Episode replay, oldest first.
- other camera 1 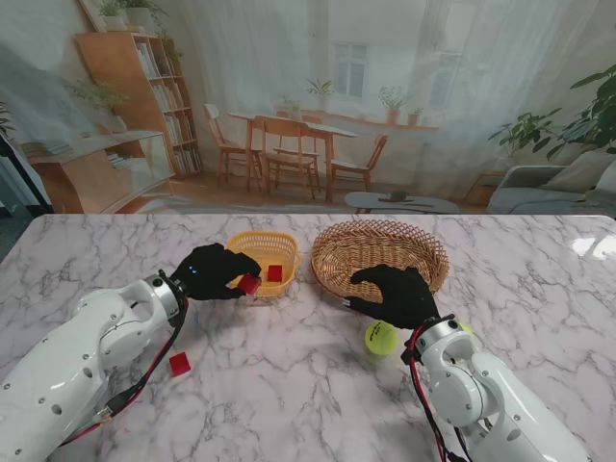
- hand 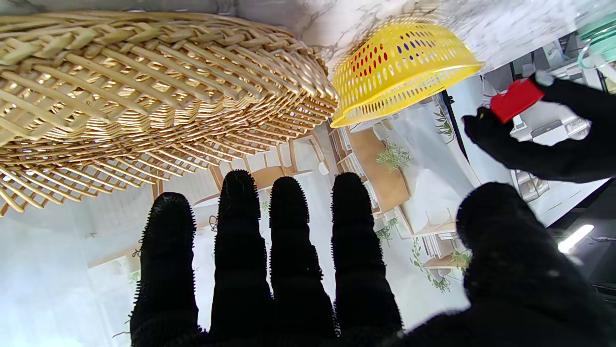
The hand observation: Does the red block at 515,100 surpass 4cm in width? no
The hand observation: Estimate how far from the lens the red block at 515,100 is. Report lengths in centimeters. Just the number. 23.0
